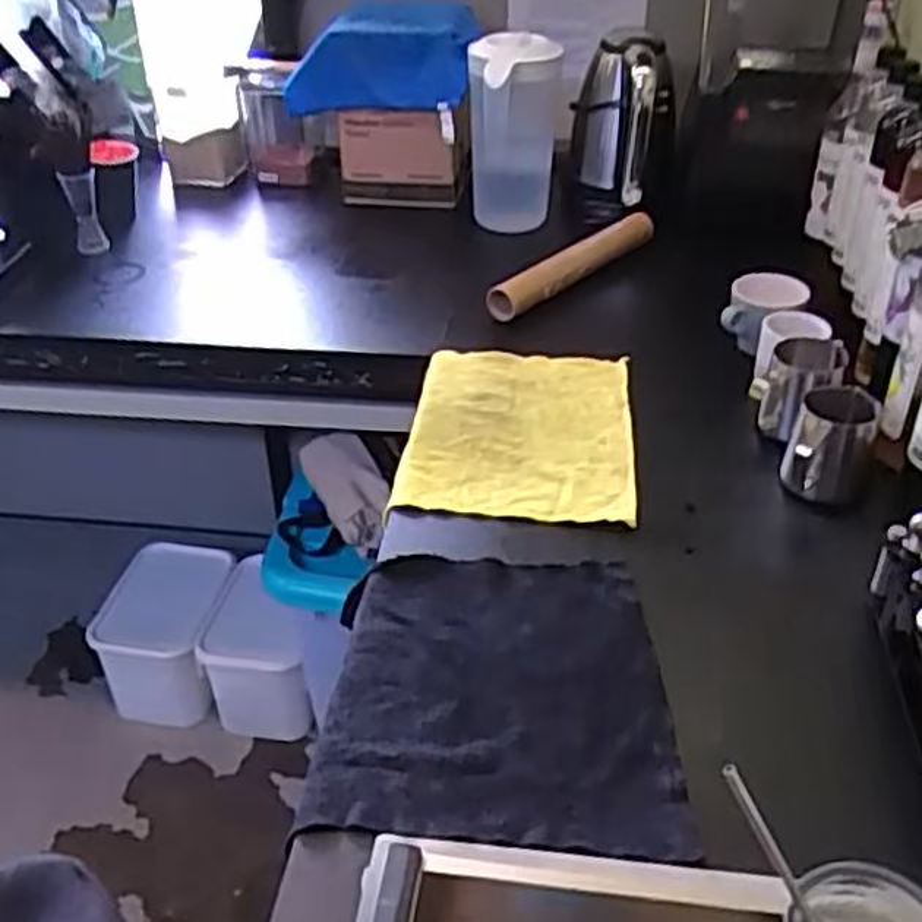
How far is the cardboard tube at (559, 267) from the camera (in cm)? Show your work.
Edges: (487, 312), (650, 219)
Physical size ≈ 23.9 cm
Apparent size = sqrt((650 - 487)^2 + (312 - 219)^2) = 188 px
Focal length ≈ 990 px
Distance from the camera = focal length * physical size / apparent size = 990 * 23.9 / 188 = 125.9 cm
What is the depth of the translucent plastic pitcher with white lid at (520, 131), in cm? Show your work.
Edges: (515, 31), (515, 233)
Physical size ≈ 27.6 cm
Apparent size = 233 - 31 = 202 px
Distance from the camera = focal length * physical size / apparent size = 990 * 27.6 / 202 = 135.3 cm
